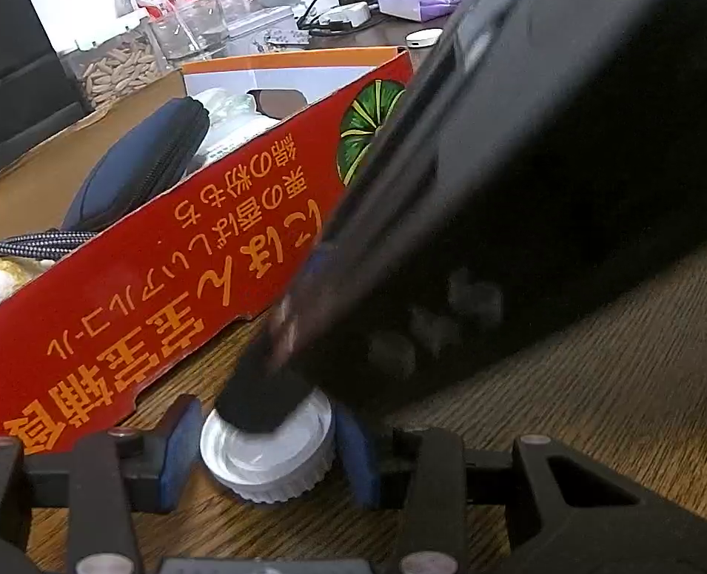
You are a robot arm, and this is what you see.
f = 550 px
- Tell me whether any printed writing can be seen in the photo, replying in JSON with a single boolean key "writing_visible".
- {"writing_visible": true}
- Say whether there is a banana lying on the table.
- No, there's no banana.
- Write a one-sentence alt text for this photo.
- A gripper's jaws sit on either side of a white ribbed cap on a wooden table, with a dark object looming over it and an open red cardboard box behind.
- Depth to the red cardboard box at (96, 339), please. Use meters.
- Around 0.176m.
